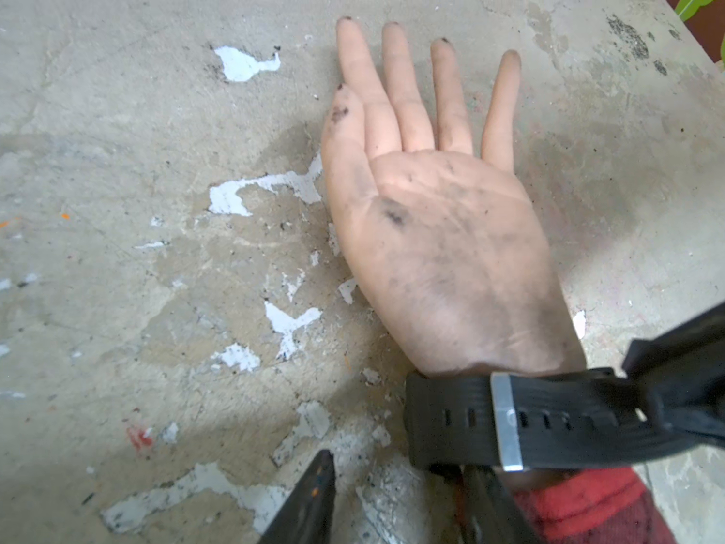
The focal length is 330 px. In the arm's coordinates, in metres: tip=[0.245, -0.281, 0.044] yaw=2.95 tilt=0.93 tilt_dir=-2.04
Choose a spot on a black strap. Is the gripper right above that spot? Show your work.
Black strap: pixel (581, 426)
Where the gripper would land: (372, 462)
Error right in the picture ≈ 0.041 m
Error up in the picture ≈ 0.010 m
Picture right, in the arm's axes = (cos(yaw), sin(yaw)) = (cos(2.95), sin(2.95)) = (-0.982, 0.190)
Picture up, in the arm's axes = (-sin(yaw), cos(yaw)) = (-0.190, -0.982)
Move = error right · picture right + error up · picture up = 0.041 · (-0.982, 0.190) + 0.010 · (-0.190, -0.982) = (-0.042, -0.002) m
Goal = tip + move = (0.245, -0.281) + (-0.042, -0.002) = (0.203, -0.283) m
Distance to move = √((-0.042)² + (-0.002)²) = 0.042 m
Lined up (within 0.02 m)? 0.042 ≥ 0.02, so no
